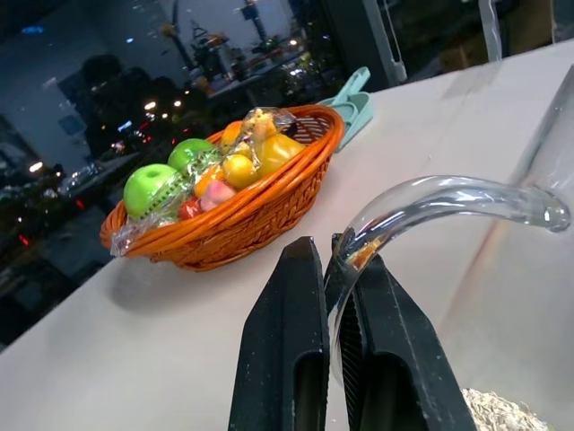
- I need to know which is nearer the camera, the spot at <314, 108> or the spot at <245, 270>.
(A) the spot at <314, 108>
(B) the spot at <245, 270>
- (B)
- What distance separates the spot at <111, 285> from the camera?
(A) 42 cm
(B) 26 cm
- (A)
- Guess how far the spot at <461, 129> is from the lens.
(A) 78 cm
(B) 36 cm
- (B)
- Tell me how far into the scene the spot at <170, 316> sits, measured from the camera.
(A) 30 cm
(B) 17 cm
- (A)
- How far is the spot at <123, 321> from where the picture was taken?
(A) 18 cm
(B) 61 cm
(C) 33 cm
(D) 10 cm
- (C)
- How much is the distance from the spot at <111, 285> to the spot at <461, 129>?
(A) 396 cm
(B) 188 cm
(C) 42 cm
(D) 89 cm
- (C)
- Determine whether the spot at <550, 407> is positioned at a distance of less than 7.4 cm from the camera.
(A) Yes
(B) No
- (B)
